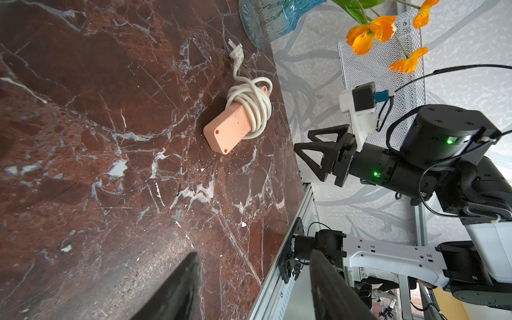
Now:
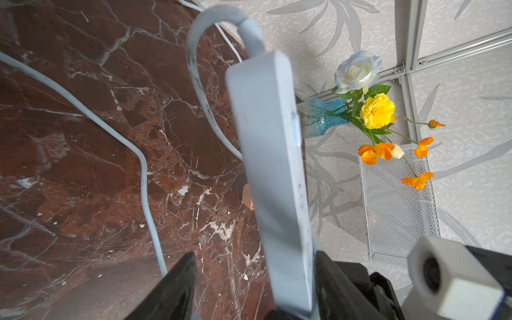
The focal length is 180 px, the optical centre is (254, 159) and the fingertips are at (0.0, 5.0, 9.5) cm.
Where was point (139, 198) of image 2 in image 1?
[33, 216]
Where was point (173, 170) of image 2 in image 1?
[81, 145]
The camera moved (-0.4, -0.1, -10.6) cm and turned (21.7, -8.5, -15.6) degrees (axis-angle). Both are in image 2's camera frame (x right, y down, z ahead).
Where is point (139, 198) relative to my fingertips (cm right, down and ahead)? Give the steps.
Match in image 1: (33, 216)
Lens distortion: small
Corrected for the turn = (33, 216) rotated by (-21.7, 8.5, 15.6) degrees = (53, 224)
Disparity in x = 53 - 139 = -86 px
Pixels from centre = 53 - 254 = -201 px
Depth = (focal length * move right - pixels from centre * move ahead) / disparity = (180 * (-0.4) - (-201) * (-10.6)) / (-86) = (-72 - 2130.6) / (-86) = -2202.6 / (-86) = 25.6 cm
Right of the camera ≈ -16.4 cm
Down from the camera ≈ 5.3 cm
From the fingertips = (right, down, depth) - fingertips = (-16.4, 5.3, 25.6) - (0.0, 5.0, 9.5) = (-16.4, 0.3, 16.1) cm
Would closing now pinch that exact spot? no
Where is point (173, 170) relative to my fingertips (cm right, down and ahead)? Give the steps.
Match in image 1: (81, 145)
Lens distortion: small
Corrected for the turn = (81, 145) rotated by (-21.7, 8.5, 15.6) degrees = (126, 173)
Disparity in x = 126 - 173 = -47 px
Pixels from centre = 126 - 254 = -128 px
Depth = (focal length * move right - pixels from centre * move ahead) / disparity = (180 * (-0.4) - (-128) * (-10.6)) / (-47) = (-72 - 1356.8) / (-47) = -1428.8 / (-47) = 30.4 cm
Right of the camera ≈ -13.8 cm
Down from the camera ≈ 1.7 cm
From the fingertips = (right, down, depth) - fingertips = (-13.8, 1.7, 30.4) - (0.0, 5.0, 9.5) = (-13.8, -3.3, 20.9) cm
Would closing now pinch that exact spot? no
